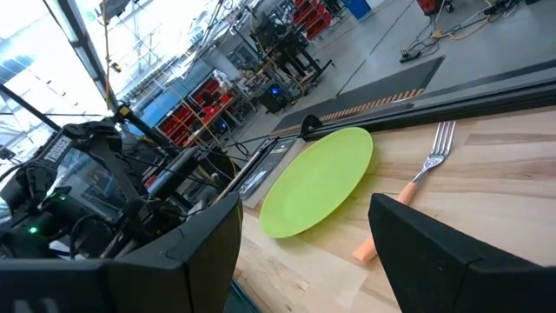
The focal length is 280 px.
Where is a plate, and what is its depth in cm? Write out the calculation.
Position in the image: (317, 182)
Opposite edges: (265, 233), (367, 132)
Size in the image = √((367 − 265)² + (233 − 132)²) = 144 px
True size ≈ 24.5 cm
Distance = focal length × true size ÷ size in the image = 280 × 24.5 ÷ 144 = 47.6 cm
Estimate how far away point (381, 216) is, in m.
0.10
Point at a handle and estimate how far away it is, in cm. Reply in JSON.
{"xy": [366, 252], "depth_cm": 29.8}
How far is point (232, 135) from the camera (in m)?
5.25
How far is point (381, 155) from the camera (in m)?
0.43
